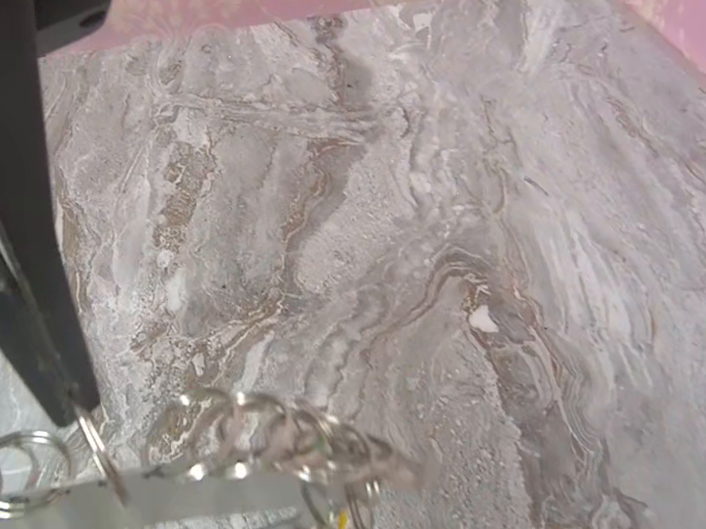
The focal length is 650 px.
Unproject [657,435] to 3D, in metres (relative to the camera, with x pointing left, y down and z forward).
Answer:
(-0.176, 0.096, 0.491)

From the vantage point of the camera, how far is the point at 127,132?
572 mm

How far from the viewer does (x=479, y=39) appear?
734 mm

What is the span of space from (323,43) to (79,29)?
0.574 metres

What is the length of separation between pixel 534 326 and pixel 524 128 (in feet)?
0.678

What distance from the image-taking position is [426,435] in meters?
0.459

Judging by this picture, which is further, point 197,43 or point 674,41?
point 674,41

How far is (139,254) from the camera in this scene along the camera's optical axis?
0.495 metres

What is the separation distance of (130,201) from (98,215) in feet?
0.099

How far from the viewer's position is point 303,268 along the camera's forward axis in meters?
0.518

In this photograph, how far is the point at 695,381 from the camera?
1.710ft

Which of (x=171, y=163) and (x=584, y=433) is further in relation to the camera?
(x=171, y=163)

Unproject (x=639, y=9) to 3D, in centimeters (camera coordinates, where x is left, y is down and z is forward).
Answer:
(-29.7, -26.9, 82.3)

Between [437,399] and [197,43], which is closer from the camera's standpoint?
[437,399]

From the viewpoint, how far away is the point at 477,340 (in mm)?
509

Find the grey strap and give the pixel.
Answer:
(183,512)

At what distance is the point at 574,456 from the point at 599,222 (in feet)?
0.654

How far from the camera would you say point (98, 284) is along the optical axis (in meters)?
0.472
